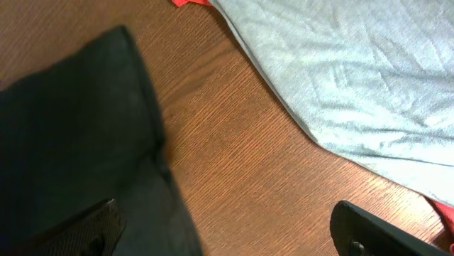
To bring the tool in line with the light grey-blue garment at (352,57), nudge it right.
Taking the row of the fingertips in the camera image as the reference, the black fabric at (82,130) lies above it.
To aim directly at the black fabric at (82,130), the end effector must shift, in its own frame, down.
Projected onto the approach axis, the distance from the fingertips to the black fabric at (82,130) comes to 15.5 centimeters.
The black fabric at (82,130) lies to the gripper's left.
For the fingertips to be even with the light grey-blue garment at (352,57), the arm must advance 14.3 centimeters.
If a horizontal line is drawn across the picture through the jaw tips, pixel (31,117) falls above it.
